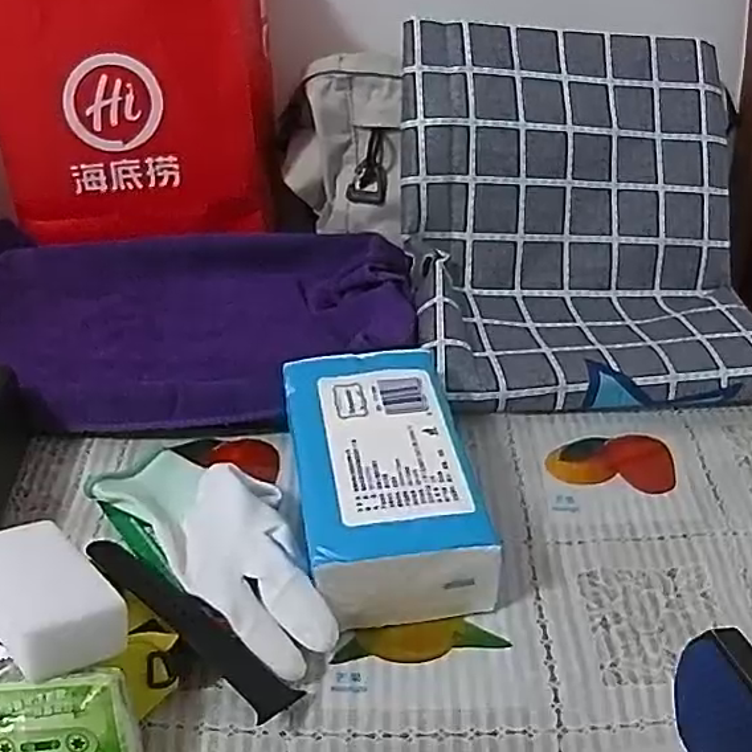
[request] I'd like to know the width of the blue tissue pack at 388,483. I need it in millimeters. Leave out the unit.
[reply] 91
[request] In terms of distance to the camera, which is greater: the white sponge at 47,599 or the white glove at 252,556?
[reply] white glove
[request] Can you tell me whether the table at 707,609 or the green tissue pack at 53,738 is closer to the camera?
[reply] green tissue pack
